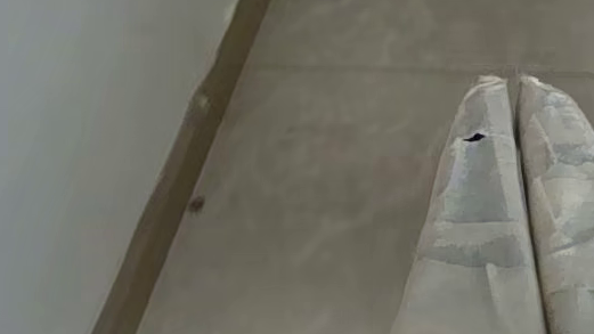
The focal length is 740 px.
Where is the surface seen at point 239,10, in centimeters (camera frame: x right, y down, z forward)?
(-8.4, -24.2, 118.1)

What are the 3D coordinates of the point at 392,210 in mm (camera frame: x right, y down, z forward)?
(123, 55, 944)

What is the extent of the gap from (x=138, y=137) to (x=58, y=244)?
0.181 m

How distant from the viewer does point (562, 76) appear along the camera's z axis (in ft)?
3.374

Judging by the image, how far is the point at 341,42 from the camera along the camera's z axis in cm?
118.2

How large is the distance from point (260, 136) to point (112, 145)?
0.265 m

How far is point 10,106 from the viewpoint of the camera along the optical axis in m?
0.688

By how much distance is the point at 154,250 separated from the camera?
3.074 ft

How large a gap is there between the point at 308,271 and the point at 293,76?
0.354 metres

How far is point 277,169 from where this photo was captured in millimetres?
1025

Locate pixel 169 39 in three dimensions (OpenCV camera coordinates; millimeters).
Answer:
(-154, -160, 973)

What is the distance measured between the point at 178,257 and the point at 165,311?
76 millimetres

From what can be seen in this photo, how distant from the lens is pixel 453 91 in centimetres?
106.4

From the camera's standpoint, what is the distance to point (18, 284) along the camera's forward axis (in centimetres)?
71.4

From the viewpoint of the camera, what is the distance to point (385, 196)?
3.151 feet

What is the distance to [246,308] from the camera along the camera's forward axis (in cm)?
89.1
